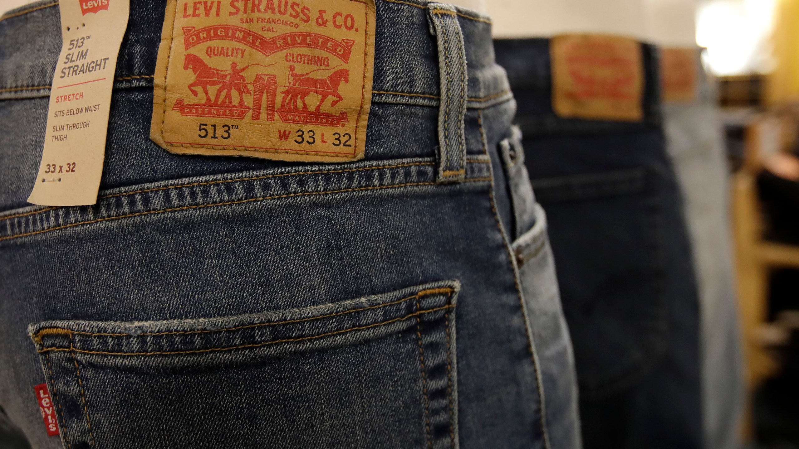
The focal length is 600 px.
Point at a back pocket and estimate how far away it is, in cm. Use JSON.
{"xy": [262, 377], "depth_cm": 22.7}
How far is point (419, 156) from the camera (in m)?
0.251
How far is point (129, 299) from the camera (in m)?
0.223
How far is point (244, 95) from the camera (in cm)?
22.8
